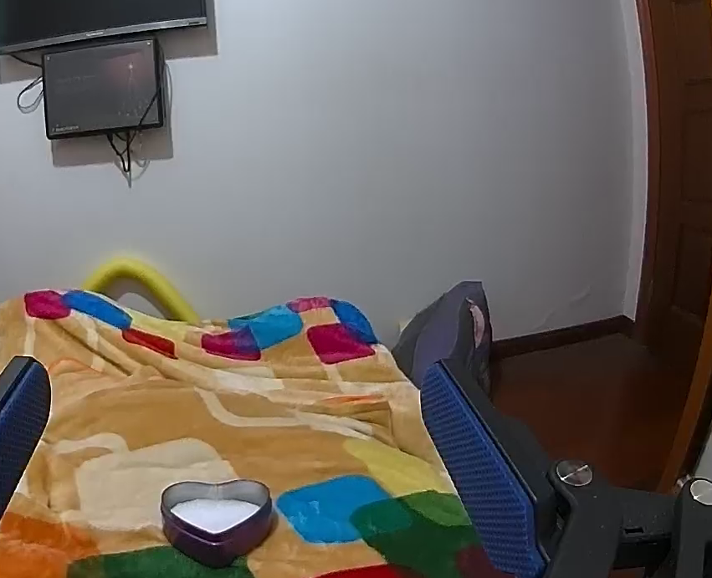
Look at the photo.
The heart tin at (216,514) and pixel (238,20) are 149.1 centimetres apart.
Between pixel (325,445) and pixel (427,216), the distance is 131.3 centimetres.
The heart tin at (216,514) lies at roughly 42.2 centimetres from the camera.
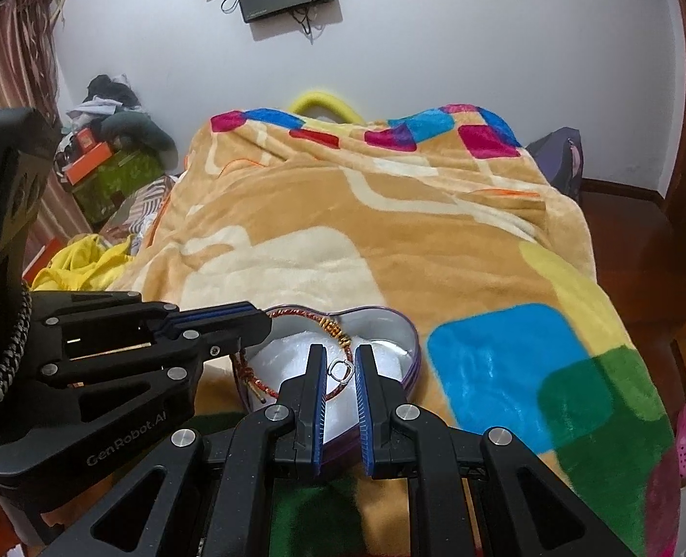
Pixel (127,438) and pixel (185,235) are 30.4 centimetres apart.
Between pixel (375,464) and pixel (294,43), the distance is 144.0 centimetres.
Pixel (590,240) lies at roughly 31.7 centimetres from the camera.
